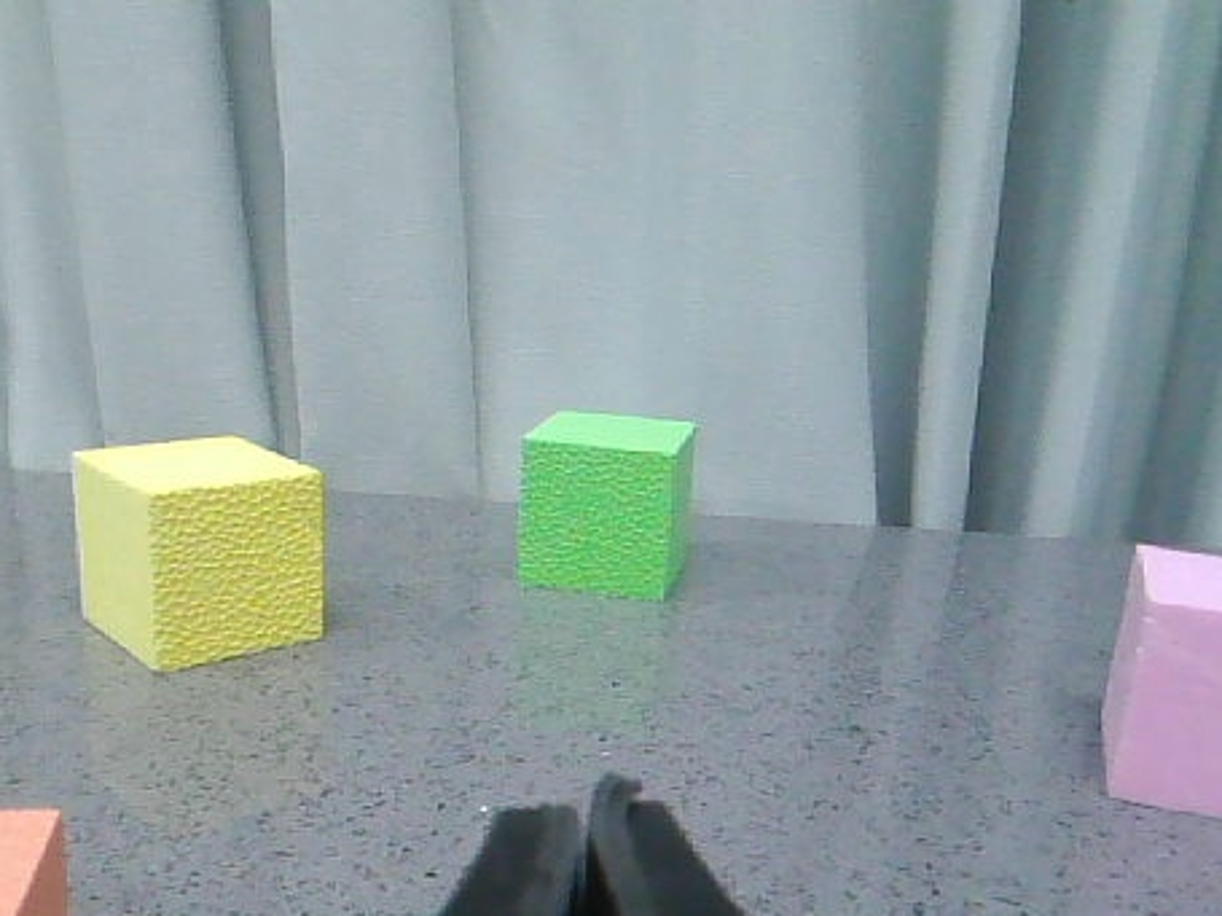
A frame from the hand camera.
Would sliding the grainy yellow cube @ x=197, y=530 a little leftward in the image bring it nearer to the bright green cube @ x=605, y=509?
No
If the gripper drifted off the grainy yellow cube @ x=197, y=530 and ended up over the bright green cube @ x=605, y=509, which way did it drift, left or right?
Right
